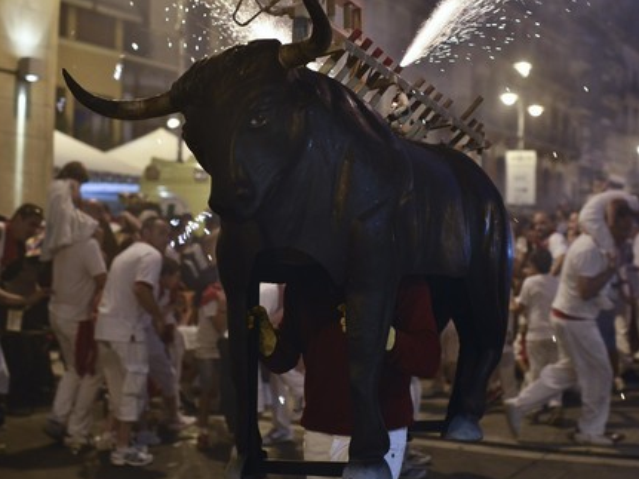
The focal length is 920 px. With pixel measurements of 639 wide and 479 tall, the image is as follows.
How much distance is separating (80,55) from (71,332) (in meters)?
19.9

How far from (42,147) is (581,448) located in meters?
8.32

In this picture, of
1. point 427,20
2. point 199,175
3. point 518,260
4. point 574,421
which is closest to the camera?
point 427,20

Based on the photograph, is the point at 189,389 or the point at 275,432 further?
the point at 189,389

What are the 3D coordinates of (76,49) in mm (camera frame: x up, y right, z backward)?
(5288, -6776, -25952)

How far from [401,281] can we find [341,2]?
3.53 ft

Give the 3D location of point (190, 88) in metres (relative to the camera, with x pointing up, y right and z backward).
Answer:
(0.45, -0.39, -2.77)

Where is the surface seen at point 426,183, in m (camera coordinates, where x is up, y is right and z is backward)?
(0.19, 0.36, -3.07)

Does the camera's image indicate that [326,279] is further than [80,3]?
No

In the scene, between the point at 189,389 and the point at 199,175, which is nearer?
the point at 189,389

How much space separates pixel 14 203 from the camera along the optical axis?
12384 millimetres

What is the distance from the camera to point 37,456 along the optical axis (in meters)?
7.60

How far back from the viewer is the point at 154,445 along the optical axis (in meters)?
8.11

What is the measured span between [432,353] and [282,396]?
510 centimetres

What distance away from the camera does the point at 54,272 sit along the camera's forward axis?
791 cm

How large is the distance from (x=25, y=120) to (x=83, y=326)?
559cm

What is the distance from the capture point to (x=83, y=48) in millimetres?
26453

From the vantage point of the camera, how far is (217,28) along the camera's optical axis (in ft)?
19.7

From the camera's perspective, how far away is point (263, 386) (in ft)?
26.5

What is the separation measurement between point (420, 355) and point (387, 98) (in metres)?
1.55

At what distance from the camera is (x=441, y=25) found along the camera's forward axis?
447 centimetres

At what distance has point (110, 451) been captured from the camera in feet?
25.5

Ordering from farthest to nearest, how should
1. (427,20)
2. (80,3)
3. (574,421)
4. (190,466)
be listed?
(80,3), (574,421), (190,466), (427,20)
